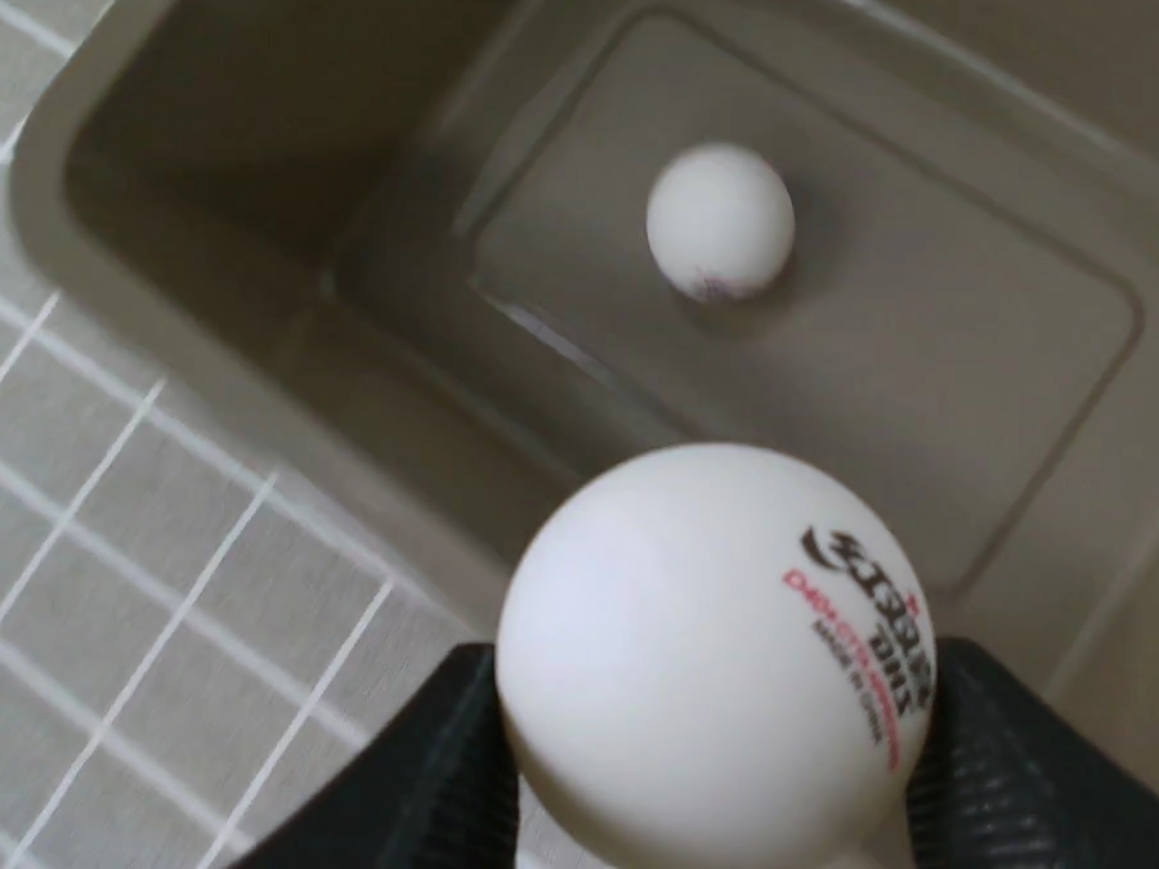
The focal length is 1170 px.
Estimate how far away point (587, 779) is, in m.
0.095
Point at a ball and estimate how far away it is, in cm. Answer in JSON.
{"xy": [719, 632], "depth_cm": 9.5}
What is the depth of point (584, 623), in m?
0.097
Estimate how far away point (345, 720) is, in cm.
33.2
